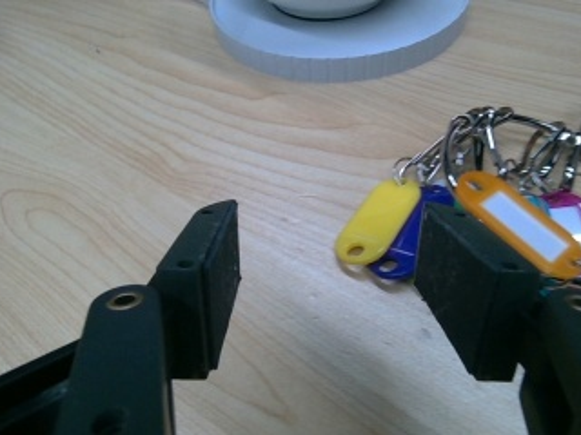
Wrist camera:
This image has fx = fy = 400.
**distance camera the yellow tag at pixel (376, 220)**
approximately 6.2 inches

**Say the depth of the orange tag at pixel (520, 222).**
approximately 5.1 inches

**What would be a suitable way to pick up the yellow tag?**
Grip it gently by its side edges.

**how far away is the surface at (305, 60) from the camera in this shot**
approximately 8.5 inches

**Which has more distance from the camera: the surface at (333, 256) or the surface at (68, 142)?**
the surface at (68, 142)

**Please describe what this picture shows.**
A dark two-fingered gripper is positioned over a light wood-grain surface, near a bunch of colorful key tags on metal rings and a round pale object at the top.

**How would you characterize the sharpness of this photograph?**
The image is somewhat soft and grainy, though the main objects remain recognizable.

